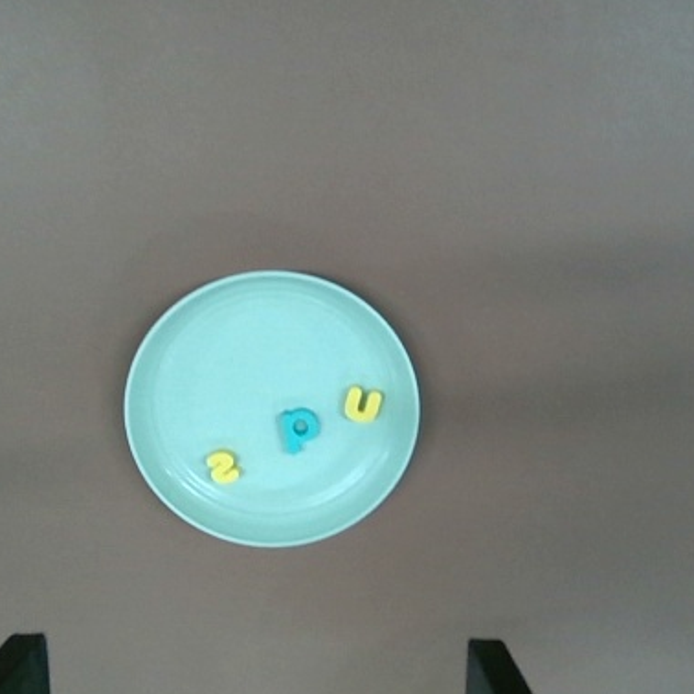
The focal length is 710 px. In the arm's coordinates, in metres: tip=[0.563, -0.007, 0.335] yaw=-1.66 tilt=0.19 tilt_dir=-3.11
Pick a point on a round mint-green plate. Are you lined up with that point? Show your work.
Round mint-green plate: pixel (256, 347)
Where the gripper would land: (276, 335)
Error right in the picture ~ -0.015 m
Error up in the picture ~ -0.008 m
Picture right, in the arm's axes = (cos(yaw), sin(yaw)) = (cos(-1.66), sin(-1.66)) = (-0.089, -0.996)
Picture up, in the arm's axes = (-sin(yaw), cos(yaw)) = (0.996, -0.089)
Move = error right * picture right + error up * picture up = -0.015 * (-0.089, -0.996) + (-0.008) * (0.996, -0.089) = (-0.007, 0.016) m
New position = tip + move = (0.563, -0.007) + (-0.007, 0.016) = (0.556, 0.009) m
Length of the move = sqrt((-0.007)**2 + 0.016**2) = 0.017 m
Lined up (within 0.02 m)? 0.017 < 0.02, so yes
